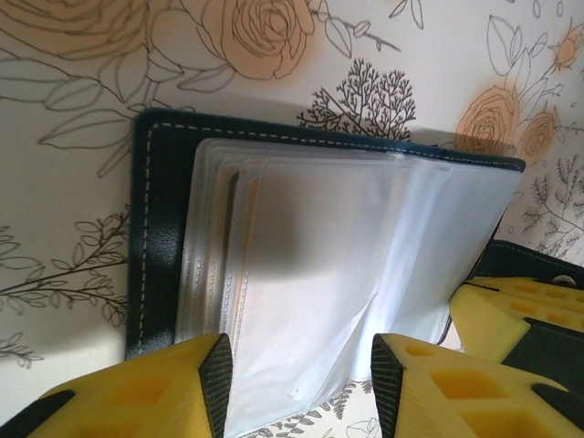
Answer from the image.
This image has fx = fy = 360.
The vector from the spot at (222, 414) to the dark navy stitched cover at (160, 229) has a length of 4.7cm.
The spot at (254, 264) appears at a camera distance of 9.4cm.
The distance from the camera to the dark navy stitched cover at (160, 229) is 8.9cm.
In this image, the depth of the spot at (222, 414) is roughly 8.4cm.
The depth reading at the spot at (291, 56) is 9.1cm.
